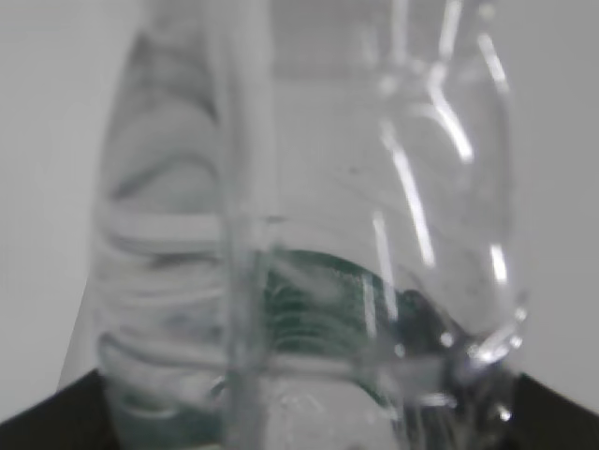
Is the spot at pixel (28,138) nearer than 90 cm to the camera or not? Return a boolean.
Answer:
true
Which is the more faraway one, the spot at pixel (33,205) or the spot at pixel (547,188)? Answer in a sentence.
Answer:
I think the spot at pixel (33,205).
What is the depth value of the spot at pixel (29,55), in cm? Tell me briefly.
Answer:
Roughly 39.3 cm from the viewpoint.
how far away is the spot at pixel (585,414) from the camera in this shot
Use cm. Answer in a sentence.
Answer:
It's roughly 6.7 cm from the lens.
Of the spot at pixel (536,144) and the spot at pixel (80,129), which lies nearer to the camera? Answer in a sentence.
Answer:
The spot at pixel (536,144) is closer.
